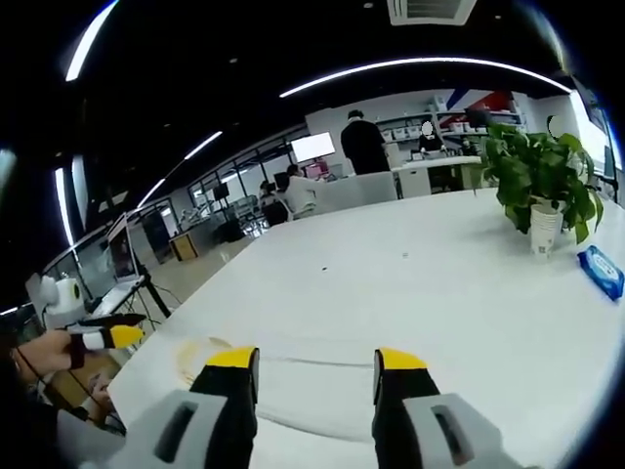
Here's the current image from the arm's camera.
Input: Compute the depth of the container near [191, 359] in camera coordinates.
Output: 326 mm
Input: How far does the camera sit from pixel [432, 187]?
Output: 2386 mm
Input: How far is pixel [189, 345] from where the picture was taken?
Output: 370 mm
